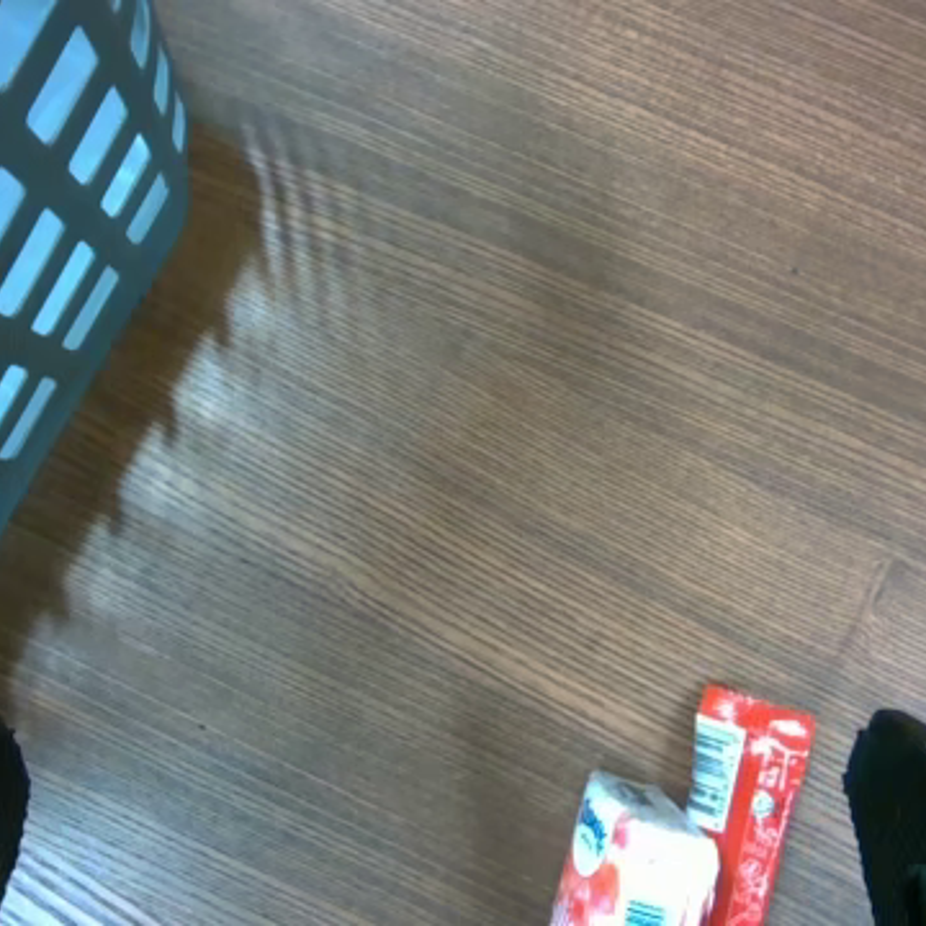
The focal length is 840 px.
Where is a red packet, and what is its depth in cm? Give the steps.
Pixel: (752, 731)
Opposite edges: (690, 800), (785, 821)
Apparent size = √((785 - 690)² + (821 - 800)²) = 97 px
Physical size ≈ 3.1 cm
Depth = focal length · physical size / apparent size = 840 · 3.1 / 97 = 26.8 cm
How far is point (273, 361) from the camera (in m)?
0.291
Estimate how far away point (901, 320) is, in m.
0.292
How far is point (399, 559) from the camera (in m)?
0.284
